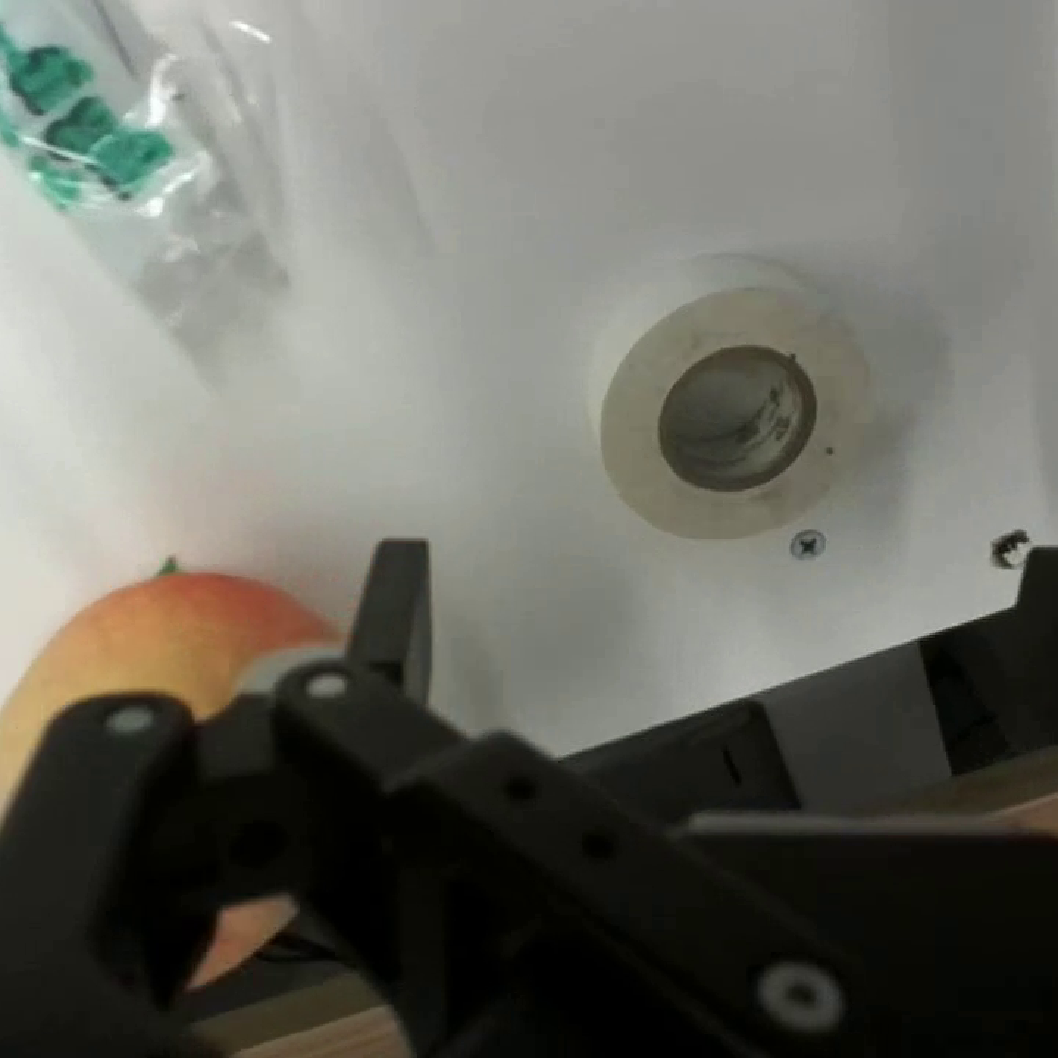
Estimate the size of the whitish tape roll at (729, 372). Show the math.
Real size ≈ 5.8 cm
Opposite edges: (696, 259), (764, 531)
Size in the image = √((764 - 696)² + (531 - 259)²) = 280 px
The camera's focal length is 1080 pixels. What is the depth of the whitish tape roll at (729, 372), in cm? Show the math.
Distance = focal length × real size / size in the image = 1080 × 5.8 / 280 = 22.4 cm
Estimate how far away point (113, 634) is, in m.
0.205
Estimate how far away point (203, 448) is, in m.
0.221
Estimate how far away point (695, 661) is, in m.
0.263
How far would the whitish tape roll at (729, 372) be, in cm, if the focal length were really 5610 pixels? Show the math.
Distance = focal length × real size / size in the image = 5610 × 5.8 / 280 = 116.2 cm
